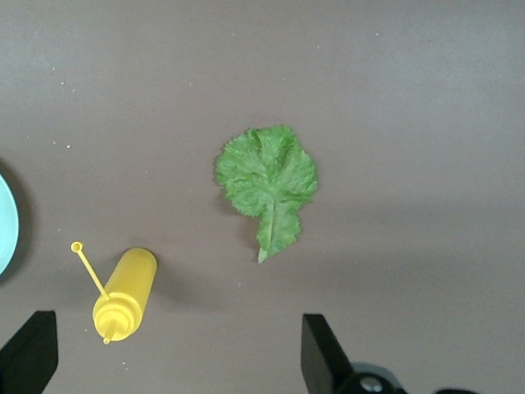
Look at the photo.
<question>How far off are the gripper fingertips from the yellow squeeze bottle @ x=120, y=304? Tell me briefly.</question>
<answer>The separation between the fingertips and the yellow squeeze bottle @ x=120, y=304 measures 9.7 inches.</answer>
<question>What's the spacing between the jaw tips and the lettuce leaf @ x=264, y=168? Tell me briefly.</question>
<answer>The separation between the fingertips and the lettuce leaf @ x=264, y=168 measures 14.2 inches.</answer>
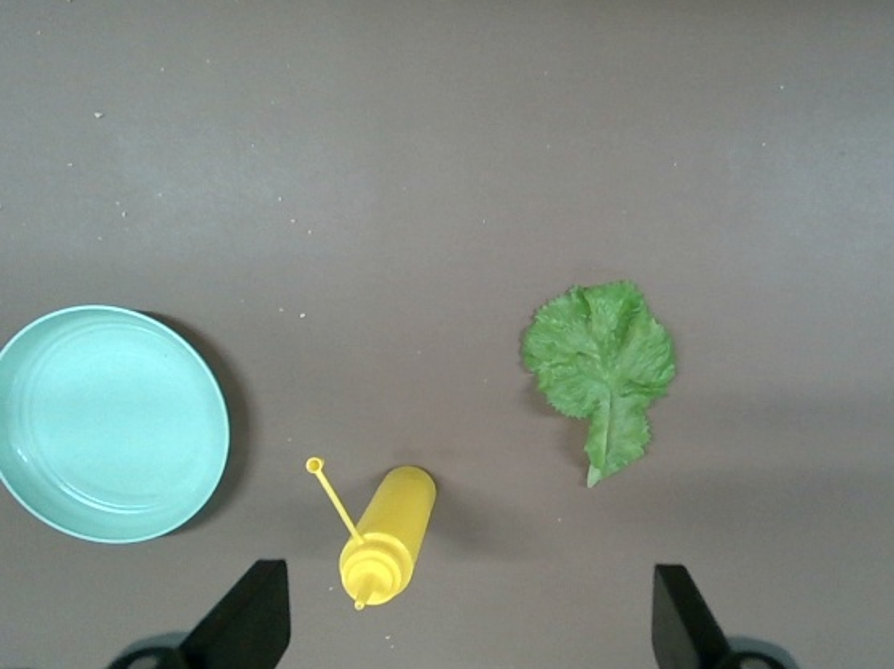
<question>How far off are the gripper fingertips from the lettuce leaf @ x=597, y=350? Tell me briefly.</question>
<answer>The separation between the fingertips and the lettuce leaf @ x=597, y=350 measures 14.1 inches.</answer>
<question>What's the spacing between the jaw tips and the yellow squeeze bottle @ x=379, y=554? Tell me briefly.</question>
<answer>The separation between the fingertips and the yellow squeeze bottle @ x=379, y=554 measures 9.5 inches.</answer>
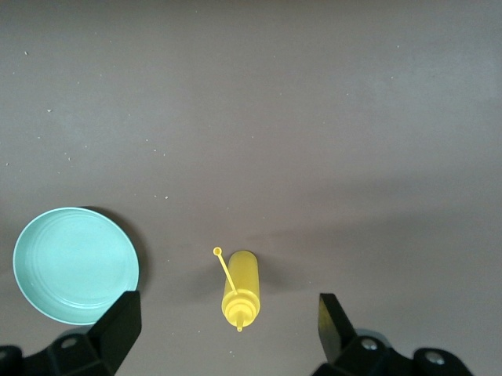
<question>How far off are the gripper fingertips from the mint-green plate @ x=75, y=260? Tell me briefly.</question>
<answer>The separation between the fingertips and the mint-green plate @ x=75, y=260 measures 17.4 inches.</answer>
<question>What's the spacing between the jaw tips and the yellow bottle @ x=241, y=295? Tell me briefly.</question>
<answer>The separation between the fingertips and the yellow bottle @ x=241, y=295 measures 8.4 inches.</answer>
